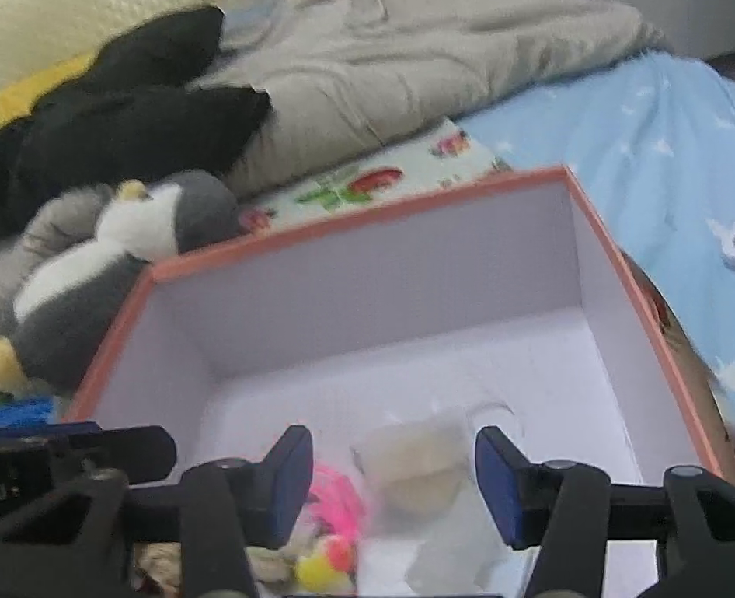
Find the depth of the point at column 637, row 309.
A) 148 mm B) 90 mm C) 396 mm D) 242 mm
D)

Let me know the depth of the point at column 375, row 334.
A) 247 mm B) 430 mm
B)

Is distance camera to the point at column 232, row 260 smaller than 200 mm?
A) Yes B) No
B)

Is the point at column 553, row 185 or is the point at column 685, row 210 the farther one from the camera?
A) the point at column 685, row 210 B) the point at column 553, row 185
A)

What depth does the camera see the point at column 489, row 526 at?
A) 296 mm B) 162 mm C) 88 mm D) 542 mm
A)

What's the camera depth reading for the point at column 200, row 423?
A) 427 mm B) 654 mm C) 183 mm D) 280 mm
A)

